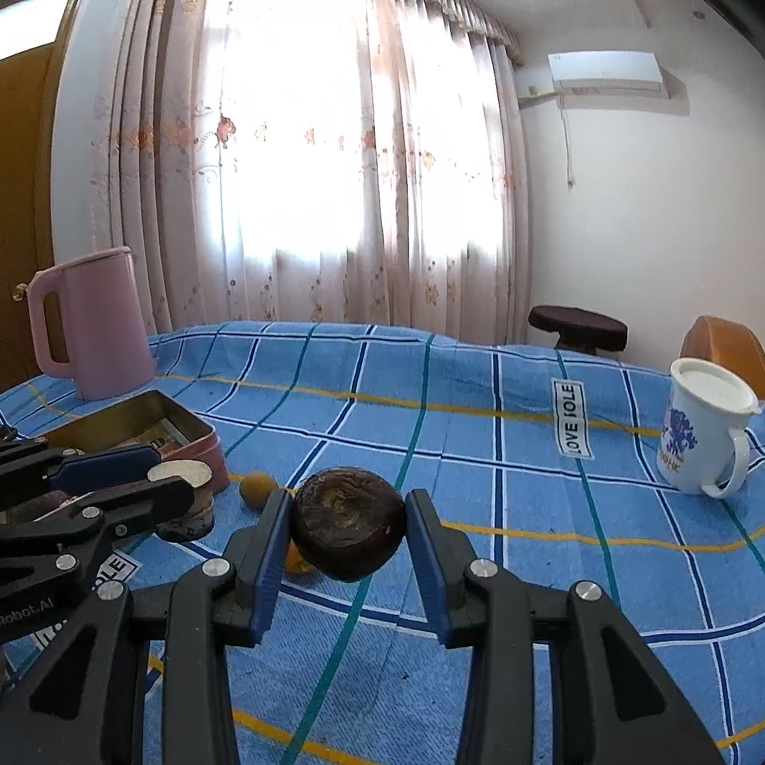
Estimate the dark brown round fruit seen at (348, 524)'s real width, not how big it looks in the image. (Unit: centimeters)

4 cm

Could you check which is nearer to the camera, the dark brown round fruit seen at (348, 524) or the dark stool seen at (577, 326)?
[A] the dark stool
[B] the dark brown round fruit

[B] the dark brown round fruit

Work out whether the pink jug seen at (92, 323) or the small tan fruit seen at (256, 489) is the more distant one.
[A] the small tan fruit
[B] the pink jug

[B] the pink jug

